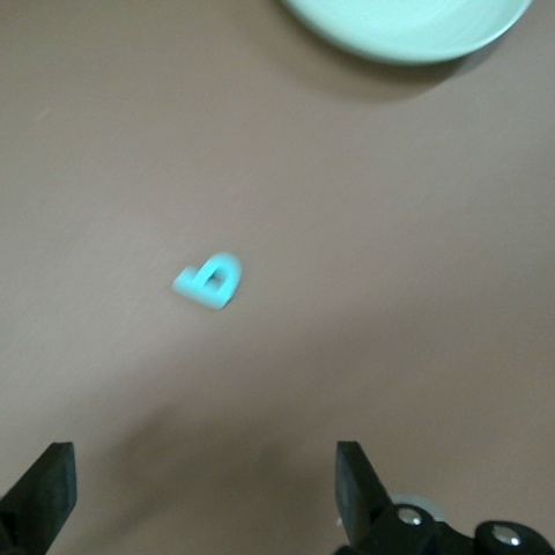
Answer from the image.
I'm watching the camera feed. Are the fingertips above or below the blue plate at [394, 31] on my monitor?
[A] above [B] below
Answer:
B
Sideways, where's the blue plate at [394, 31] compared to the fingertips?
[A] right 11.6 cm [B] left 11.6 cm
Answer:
A
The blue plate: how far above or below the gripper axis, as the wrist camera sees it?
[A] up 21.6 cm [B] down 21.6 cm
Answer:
A
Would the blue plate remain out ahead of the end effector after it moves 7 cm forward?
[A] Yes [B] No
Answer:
A
